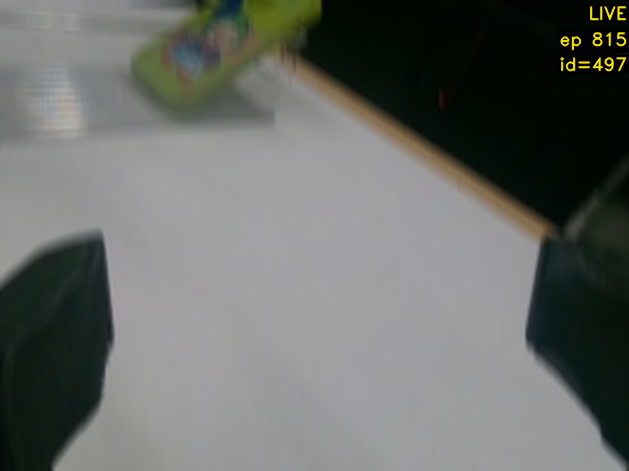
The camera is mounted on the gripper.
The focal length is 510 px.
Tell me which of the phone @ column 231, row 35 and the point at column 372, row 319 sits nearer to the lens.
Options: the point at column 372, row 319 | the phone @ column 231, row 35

the point at column 372, row 319

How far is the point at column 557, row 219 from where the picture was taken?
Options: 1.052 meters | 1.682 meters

1.682 meters

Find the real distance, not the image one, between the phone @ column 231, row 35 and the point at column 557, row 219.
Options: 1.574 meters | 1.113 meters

1.574 meters

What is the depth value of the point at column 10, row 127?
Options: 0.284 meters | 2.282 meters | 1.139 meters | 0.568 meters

0.284 meters

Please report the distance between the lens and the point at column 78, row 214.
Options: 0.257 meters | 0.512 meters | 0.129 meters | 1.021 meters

0.257 meters

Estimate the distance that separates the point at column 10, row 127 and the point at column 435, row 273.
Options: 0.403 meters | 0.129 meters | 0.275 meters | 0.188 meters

0.275 meters

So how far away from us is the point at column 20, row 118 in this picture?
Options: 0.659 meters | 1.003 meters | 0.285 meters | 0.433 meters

0.285 meters

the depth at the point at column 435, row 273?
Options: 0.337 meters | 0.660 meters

0.337 meters

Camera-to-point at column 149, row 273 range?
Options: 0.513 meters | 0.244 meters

0.244 meters

